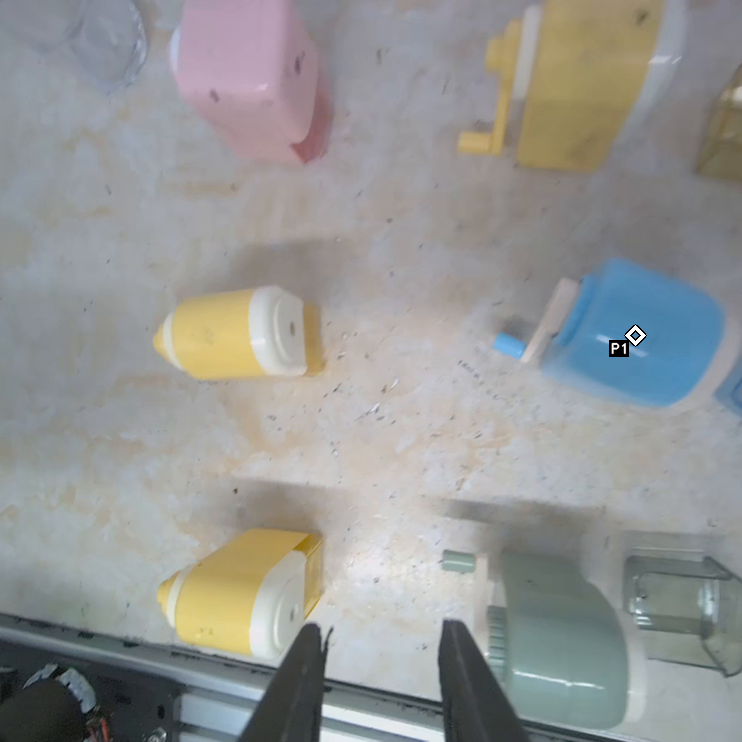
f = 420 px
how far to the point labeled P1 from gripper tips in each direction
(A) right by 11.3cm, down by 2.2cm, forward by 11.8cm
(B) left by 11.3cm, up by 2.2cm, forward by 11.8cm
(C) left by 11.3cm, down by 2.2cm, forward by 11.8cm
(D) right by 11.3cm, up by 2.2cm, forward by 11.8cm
D
